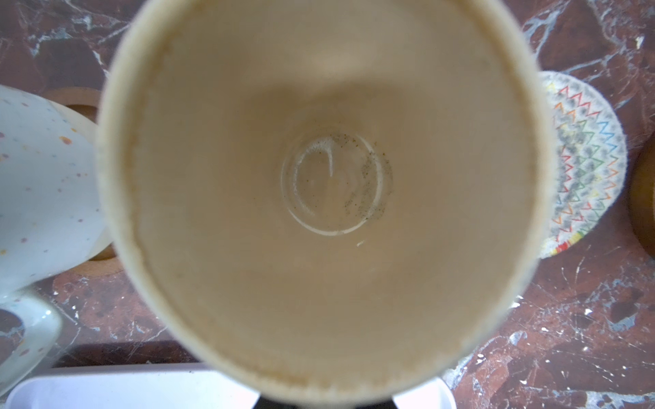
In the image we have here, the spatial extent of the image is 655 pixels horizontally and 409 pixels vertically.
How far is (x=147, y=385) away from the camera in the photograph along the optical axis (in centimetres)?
16.5

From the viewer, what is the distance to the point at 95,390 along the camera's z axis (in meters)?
0.166

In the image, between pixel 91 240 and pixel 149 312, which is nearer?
pixel 91 240

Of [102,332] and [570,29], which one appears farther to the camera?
[102,332]

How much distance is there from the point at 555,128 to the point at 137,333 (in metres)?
0.302

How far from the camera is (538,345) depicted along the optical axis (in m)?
0.157

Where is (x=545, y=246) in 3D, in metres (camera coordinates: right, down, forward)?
(0.136, 0.025, 0.142)

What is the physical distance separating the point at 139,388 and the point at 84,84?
19.8 centimetres

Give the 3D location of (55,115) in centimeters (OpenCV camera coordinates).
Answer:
(-12.4, -3.8, 10.5)

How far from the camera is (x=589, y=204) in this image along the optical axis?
0.457 feet

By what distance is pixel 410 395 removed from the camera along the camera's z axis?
159mm

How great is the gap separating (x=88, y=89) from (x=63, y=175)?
0.240 feet

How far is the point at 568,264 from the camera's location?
0.493 ft

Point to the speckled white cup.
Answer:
(43, 177)

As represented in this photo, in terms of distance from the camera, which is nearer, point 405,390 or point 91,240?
point 405,390

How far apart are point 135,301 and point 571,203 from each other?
11.51 inches

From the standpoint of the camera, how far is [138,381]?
16.5 centimetres

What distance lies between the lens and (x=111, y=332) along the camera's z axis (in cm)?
16.5
